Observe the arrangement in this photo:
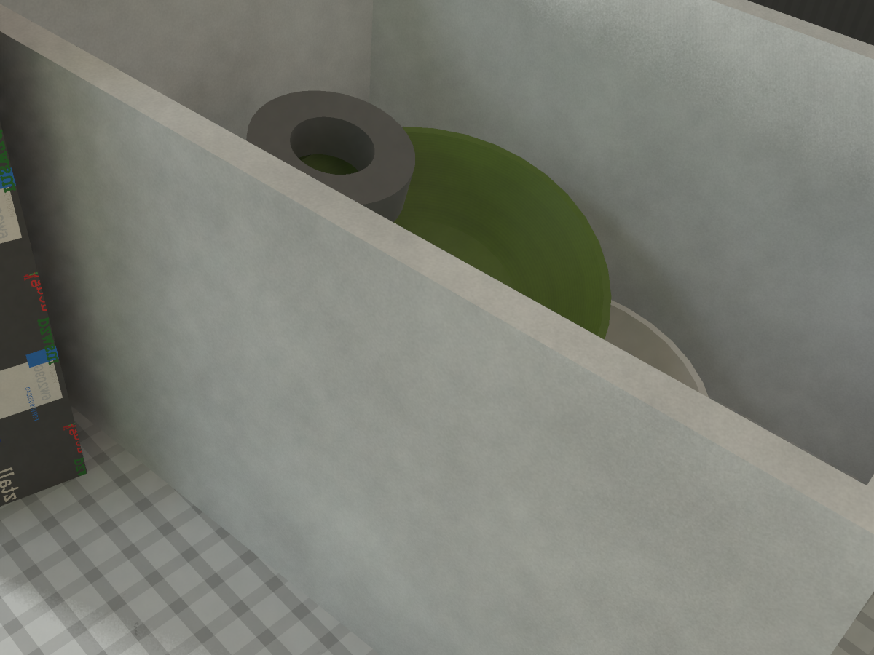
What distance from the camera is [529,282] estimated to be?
39.4 centimetres

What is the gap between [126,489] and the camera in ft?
1.239

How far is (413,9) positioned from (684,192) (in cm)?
14.6

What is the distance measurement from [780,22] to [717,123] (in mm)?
44

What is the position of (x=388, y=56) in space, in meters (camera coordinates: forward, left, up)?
(0.458, 0.023, 0.127)

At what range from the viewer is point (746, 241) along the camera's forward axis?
15.19 inches

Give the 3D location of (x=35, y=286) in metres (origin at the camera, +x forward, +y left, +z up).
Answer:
(0.316, 0.129, 0.013)

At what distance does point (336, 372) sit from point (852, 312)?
215mm

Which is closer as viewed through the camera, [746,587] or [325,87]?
[746,587]

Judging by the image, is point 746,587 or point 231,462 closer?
point 746,587

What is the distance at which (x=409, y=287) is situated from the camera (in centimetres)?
22.5

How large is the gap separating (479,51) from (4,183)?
21.3 centimetres

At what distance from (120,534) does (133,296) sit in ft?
0.324

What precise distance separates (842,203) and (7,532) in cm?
32.6

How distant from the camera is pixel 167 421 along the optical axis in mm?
352

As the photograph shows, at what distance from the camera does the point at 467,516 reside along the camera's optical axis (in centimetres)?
25.7

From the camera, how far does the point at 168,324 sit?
12.30 inches

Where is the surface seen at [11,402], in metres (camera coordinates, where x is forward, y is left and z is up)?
(0.339, 0.147, -0.026)

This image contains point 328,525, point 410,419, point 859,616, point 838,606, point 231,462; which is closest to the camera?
point 838,606

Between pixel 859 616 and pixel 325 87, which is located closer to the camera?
pixel 859 616

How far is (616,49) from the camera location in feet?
1.246

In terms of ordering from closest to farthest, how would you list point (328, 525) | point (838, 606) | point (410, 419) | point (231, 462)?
point (838, 606) → point (410, 419) → point (328, 525) → point (231, 462)

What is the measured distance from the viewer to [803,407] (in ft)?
1.338
